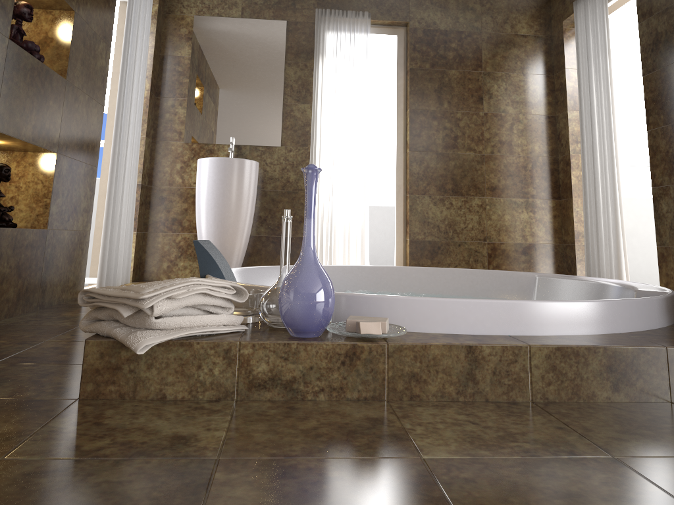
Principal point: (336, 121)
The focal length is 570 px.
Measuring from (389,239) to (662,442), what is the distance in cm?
608

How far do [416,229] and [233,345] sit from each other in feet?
11.2

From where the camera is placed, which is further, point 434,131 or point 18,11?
point 434,131

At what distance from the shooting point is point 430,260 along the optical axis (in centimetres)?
451

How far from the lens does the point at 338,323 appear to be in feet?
4.69

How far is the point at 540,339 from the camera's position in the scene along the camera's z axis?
54.8 inches

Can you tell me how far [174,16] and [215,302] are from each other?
3.77m

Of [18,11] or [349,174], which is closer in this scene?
[18,11]

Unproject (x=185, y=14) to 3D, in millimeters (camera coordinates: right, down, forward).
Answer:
(-1263, -897, 4737)

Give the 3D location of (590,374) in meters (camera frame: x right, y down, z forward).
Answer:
(0.59, 0.59, 1.32)

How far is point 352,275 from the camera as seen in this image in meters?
3.07

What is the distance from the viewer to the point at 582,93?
4.37 meters

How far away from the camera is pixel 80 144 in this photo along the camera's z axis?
298cm

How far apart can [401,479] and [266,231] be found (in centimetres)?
366

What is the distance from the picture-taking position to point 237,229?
406cm

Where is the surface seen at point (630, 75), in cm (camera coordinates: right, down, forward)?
(234, -37, 453)

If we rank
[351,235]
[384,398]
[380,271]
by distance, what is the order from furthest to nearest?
[351,235]
[380,271]
[384,398]

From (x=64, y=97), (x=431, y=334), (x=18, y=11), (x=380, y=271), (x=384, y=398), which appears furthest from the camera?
(x=380, y=271)

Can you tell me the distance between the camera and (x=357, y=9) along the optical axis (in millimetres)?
4880

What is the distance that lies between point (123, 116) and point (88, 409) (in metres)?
2.64

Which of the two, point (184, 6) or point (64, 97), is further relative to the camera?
point (184, 6)

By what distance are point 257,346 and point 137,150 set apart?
9.57ft

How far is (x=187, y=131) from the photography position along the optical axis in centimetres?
454
